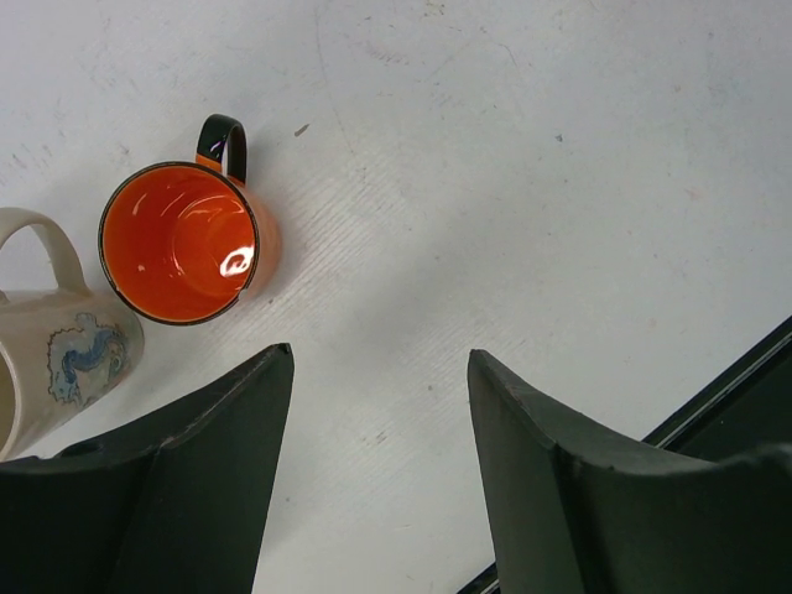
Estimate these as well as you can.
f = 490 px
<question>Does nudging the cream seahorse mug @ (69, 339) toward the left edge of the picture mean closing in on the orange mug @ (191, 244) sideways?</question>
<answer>no</answer>
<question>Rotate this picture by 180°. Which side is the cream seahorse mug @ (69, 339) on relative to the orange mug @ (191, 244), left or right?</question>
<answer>right</answer>
